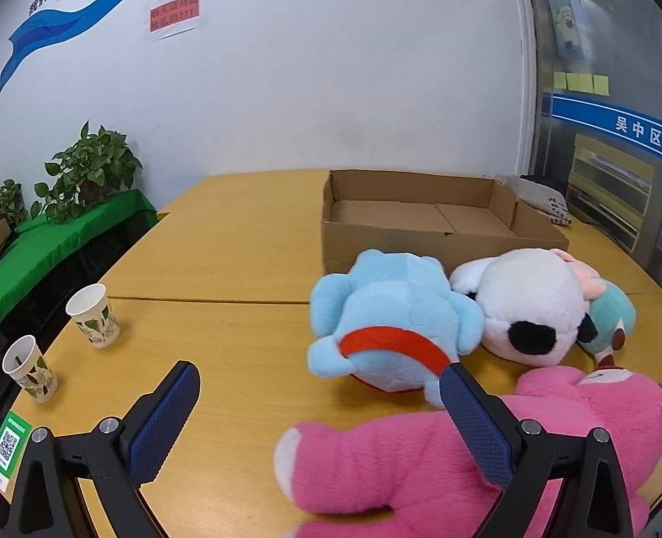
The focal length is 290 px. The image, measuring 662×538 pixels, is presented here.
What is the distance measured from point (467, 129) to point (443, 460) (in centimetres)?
112.7

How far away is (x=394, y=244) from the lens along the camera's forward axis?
1.292ft

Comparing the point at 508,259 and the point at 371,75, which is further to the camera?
the point at 371,75

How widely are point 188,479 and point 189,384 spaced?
17.8 cm

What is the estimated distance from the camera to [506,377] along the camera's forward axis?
0.268m

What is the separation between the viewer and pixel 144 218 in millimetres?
1104

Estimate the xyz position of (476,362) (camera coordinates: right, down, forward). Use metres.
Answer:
(0.167, 0.105, 0.291)

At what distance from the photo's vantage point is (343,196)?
2.263 feet

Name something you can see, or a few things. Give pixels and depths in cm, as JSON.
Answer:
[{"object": "table", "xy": [230, 331], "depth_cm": 34.2}, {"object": "open cardboard box", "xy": [419, 222], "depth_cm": 59.7}, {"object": "pink plush", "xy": [395, 464], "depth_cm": 14.8}, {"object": "white-and-black plush", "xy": [528, 308], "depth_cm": 22.9}]

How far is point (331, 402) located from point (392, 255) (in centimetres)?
17.1

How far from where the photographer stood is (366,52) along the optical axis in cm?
80.4

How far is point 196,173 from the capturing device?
1037 millimetres

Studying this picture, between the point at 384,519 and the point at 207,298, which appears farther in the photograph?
the point at 207,298

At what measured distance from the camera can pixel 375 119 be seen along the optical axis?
938mm

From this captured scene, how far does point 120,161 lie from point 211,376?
1043 millimetres

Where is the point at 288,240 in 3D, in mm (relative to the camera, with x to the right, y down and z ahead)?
(-80, -53, 537)

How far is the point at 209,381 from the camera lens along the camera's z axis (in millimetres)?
277

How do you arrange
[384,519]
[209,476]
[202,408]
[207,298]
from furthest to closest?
[207,298], [202,408], [209,476], [384,519]
